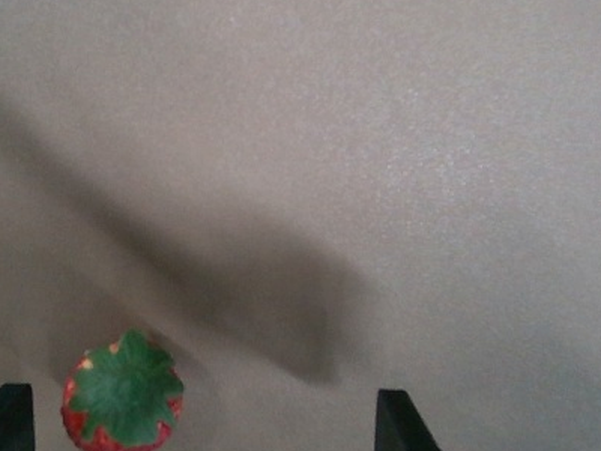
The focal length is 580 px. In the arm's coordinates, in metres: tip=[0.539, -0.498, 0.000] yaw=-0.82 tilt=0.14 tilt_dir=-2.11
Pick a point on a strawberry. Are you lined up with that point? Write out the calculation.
Strawberry: pixel (122, 390)
Going straight down, the gripper lands at: (205, 414)
Offset right in the image ≈ -0.020 m
Offset up in the image ≈ 0.018 m
Image right, in the arm's axes = (cos(yaw), sin(yaw)) = (cos(-0.82), sin(-0.82)) = (0.682, -0.731)
Image up, in the arm's axes = (-sin(yaw), cos(yaw)) = (0.731, 0.682)
Move = offset right × image right + offset up × image up = -0.020 × (0.682, -0.731) + 0.018 × (0.731, 0.682) = (0.000, 0.027) m
Target = tip + move = (0.539, -0.498) + (0.000, 0.027) = (0.539, -0.471) m
Length of the move = √(0.000² + 0.027²) = 0.027 m
Lined up (within 0.02 m)? 0.027 ≥ 0.02, so no
